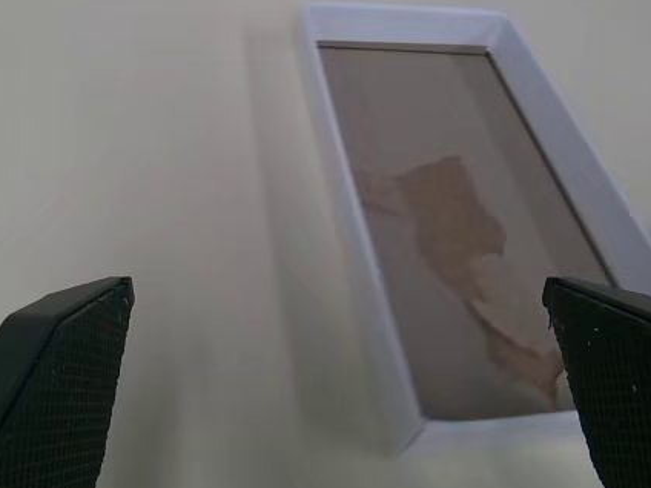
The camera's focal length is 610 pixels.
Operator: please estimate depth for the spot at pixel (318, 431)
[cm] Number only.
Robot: 15.4
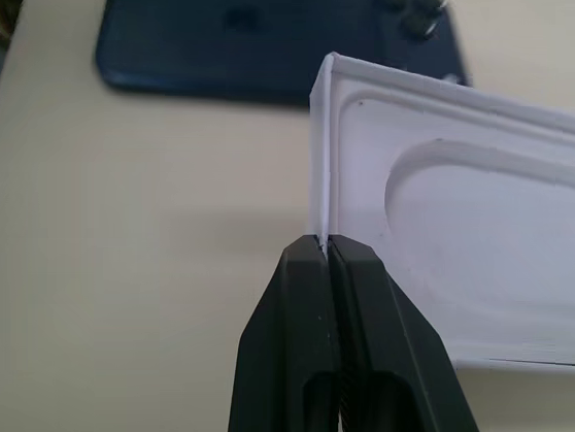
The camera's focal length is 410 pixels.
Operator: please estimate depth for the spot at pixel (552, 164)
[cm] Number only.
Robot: 13.9
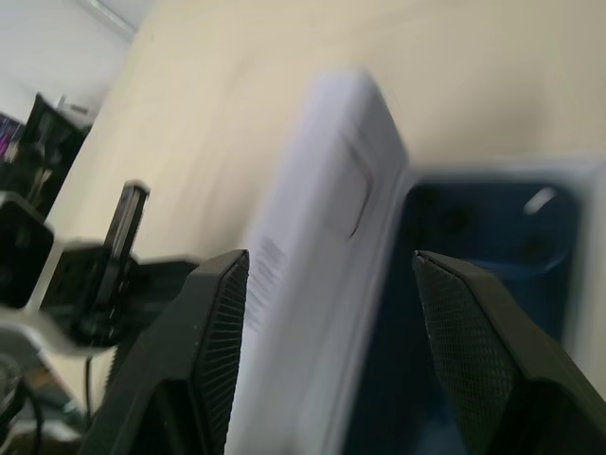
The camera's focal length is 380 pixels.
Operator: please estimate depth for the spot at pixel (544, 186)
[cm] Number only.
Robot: 15.8
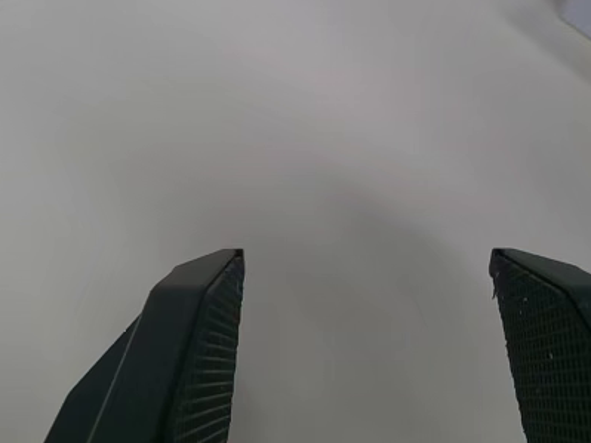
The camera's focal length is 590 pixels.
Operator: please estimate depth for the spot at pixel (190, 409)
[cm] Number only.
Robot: 6.6
